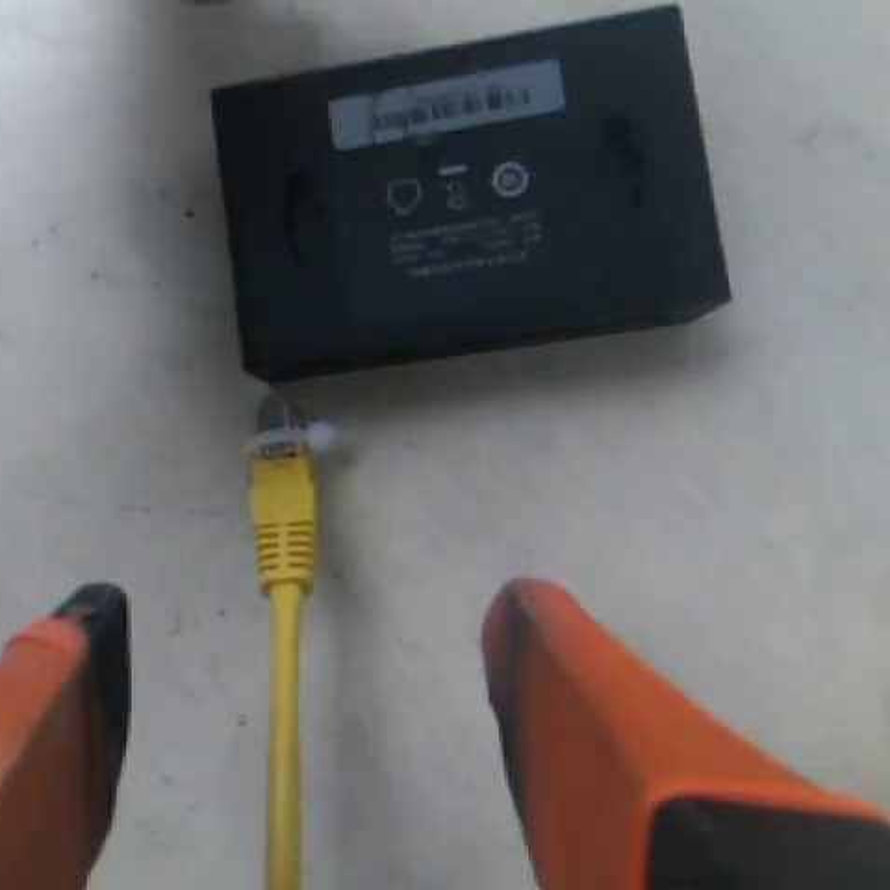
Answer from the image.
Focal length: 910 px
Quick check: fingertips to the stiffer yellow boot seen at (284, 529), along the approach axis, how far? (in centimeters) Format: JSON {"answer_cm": 4.0}
